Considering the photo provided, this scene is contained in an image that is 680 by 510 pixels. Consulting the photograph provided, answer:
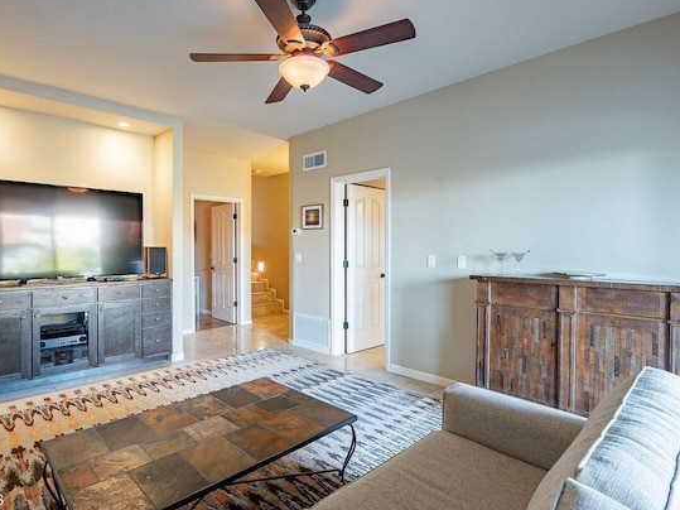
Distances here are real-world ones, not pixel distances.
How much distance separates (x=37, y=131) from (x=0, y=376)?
8.00 ft

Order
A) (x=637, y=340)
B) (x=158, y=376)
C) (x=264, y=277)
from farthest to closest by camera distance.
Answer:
(x=264, y=277) → (x=158, y=376) → (x=637, y=340)

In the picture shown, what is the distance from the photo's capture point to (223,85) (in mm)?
3482

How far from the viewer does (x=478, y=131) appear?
3452 millimetres

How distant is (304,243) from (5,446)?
3496 millimetres

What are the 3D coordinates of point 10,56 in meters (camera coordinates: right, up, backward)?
(-2.61, 1.58, -2.85)

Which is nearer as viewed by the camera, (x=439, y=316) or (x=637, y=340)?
(x=637, y=340)

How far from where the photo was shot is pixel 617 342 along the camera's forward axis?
2.52m

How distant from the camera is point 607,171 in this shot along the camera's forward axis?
2.85m

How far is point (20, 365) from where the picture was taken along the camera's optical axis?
328 cm

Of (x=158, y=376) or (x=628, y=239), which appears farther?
(x=158, y=376)

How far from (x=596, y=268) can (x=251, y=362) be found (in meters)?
3.36

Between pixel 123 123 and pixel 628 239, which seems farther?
pixel 123 123

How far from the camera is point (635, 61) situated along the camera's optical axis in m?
2.75

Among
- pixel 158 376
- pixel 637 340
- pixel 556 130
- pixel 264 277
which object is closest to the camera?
pixel 637 340

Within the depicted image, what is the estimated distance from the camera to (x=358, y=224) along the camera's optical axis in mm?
4897

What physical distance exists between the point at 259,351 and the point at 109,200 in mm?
2490

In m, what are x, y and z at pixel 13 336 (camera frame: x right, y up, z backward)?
(-2.95, -0.73, -3.24)

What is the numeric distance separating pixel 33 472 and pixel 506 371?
3.15m

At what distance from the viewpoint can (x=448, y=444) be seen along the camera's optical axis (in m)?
1.65

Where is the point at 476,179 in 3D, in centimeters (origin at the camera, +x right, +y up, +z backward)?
(121, 67, -348)

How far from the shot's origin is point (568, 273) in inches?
115

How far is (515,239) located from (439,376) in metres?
1.49
